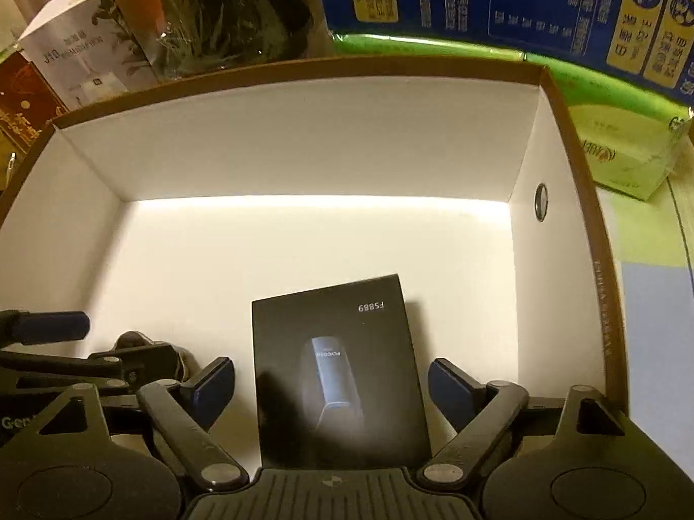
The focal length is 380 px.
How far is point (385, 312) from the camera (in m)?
0.182
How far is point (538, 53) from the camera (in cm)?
17.9
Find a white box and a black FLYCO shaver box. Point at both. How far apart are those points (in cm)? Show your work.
White box: at (170, 206), depth ≈ 30.0 cm
Black FLYCO shaver box: at (339, 401), depth ≈ 16.6 cm
Offset across the image ≈ 18.2 cm
Depth offset = 30.0 - 16.6 = 13.4 cm
Distance = √(offset across the image² + depth offset²) = √(18.2² + 13.4²) = 22.6 cm
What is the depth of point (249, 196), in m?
0.287
